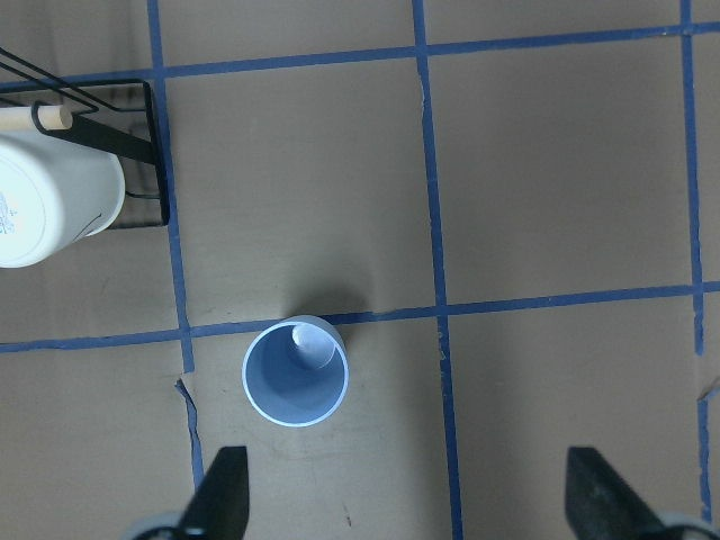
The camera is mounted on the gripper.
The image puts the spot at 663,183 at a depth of 0.481 m.
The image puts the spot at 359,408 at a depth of 0.492 m.
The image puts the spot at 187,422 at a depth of 0.491 m.
